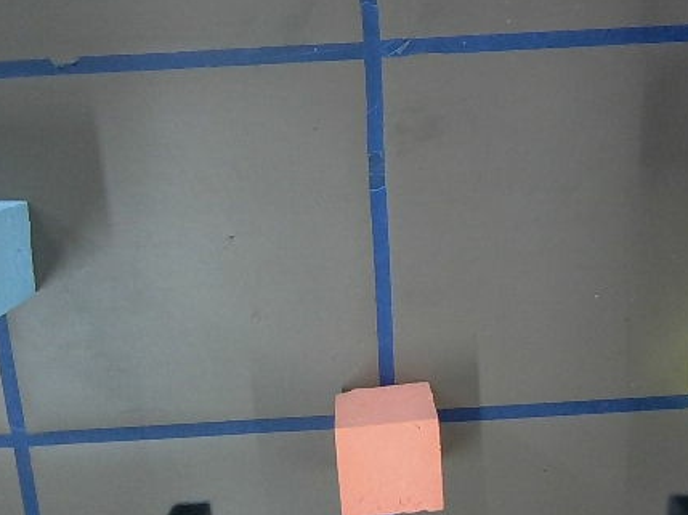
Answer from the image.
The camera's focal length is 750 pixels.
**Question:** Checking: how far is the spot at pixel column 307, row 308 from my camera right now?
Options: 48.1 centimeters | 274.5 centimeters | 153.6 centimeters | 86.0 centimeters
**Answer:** 48.1 centimeters

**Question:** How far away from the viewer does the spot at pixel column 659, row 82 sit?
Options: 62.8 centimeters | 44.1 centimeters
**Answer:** 44.1 centimeters

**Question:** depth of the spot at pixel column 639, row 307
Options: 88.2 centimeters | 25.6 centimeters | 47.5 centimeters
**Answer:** 47.5 centimeters

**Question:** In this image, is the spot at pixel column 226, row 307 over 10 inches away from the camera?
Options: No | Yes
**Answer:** Yes

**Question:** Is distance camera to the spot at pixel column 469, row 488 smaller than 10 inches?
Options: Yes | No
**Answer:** No

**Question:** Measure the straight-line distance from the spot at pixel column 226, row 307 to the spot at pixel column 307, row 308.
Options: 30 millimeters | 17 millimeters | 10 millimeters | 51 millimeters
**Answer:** 51 millimeters

